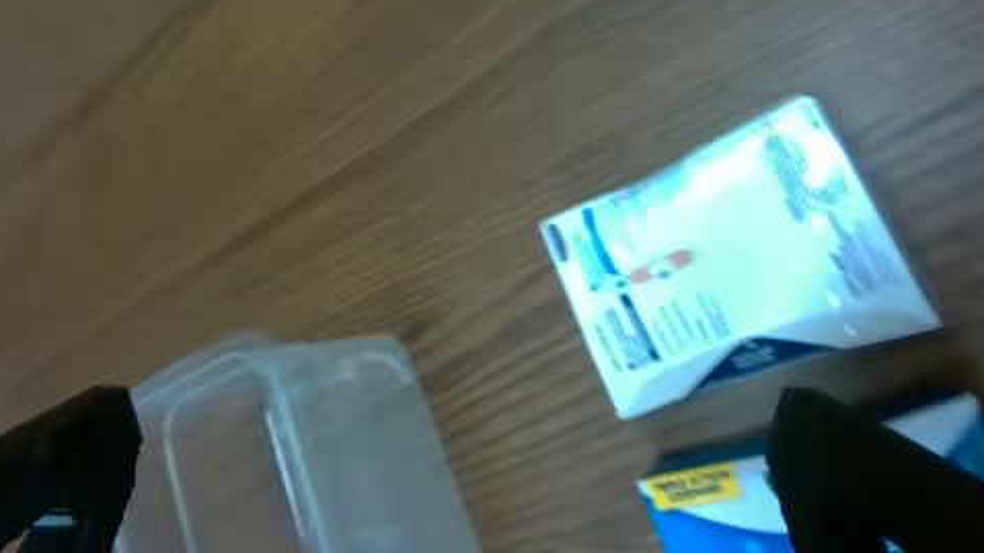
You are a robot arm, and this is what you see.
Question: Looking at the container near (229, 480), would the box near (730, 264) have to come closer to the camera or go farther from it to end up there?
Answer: Farther.

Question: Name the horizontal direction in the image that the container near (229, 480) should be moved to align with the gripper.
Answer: Right.

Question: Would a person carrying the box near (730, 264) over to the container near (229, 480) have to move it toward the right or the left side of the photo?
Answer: Left.

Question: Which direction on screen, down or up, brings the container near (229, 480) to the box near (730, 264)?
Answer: Up.

